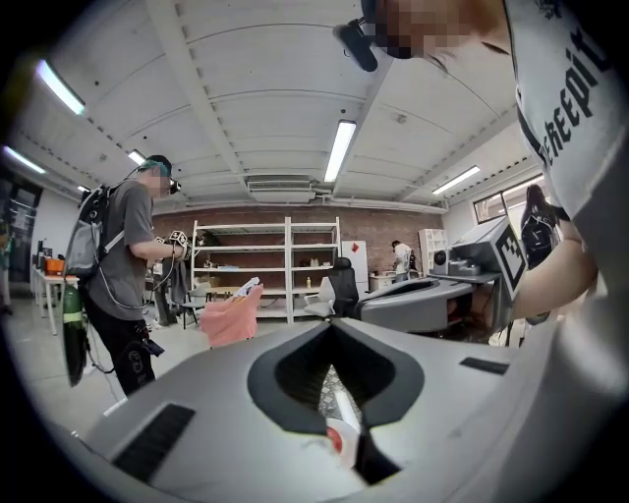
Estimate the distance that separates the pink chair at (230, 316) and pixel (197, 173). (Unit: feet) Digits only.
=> 8.9
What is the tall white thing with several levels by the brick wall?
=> A storage shelf unit
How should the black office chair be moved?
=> Hold it by the backrest and roll it slowly, keeping clear of people and cables.
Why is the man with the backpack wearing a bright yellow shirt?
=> His shirt isn't yellow; it's dark grey.
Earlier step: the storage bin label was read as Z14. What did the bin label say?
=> Z14
